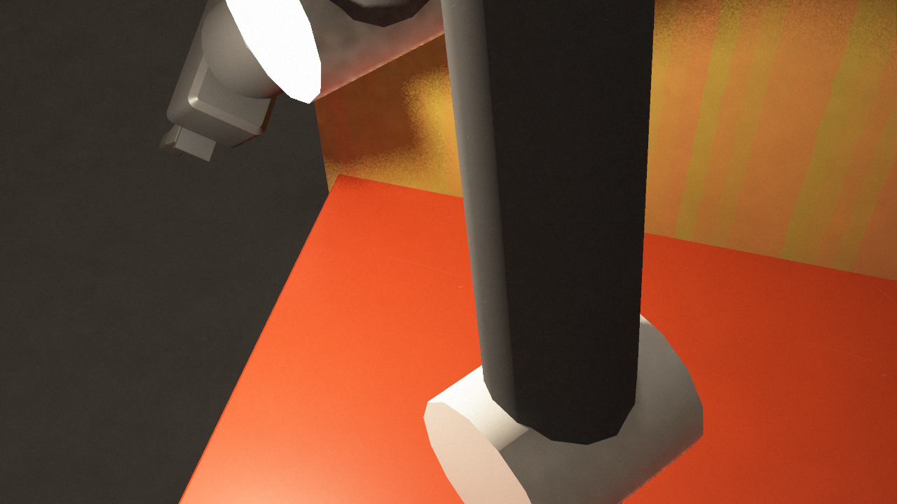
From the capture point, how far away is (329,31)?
45.0 cm

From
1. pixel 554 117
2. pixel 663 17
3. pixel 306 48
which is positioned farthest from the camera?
pixel 663 17

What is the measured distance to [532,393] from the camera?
43.3 centimetres

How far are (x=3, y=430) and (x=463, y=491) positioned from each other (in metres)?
1.182

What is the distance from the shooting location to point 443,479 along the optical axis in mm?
681

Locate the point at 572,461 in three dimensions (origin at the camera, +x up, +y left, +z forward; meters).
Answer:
(-0.086, -0.051, 0.451)

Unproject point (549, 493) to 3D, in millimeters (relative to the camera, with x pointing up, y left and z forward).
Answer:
(-99, -41, 447)

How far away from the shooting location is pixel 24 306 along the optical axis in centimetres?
164.7

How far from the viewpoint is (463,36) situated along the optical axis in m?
0.327

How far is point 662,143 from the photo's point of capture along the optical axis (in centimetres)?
73.6

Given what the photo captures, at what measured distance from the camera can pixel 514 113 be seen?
33.4cm

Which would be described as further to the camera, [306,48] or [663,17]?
[663,17]

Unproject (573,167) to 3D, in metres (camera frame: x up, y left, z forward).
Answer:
(0.027, -0.040, 0.346)

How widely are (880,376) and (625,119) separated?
460mm

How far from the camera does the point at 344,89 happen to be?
782 millimetres

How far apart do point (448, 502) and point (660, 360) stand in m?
0.241

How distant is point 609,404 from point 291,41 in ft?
0.665

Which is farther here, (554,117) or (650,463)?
(650,463)

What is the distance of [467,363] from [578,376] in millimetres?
318

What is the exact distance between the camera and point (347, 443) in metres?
0.699

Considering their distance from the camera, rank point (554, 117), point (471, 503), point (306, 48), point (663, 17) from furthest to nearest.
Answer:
point (663, 17), point (471, 503), point (306, 48), point (554, 117)

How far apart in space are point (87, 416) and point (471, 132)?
1.298m

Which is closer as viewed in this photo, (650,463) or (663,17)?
(650,463)
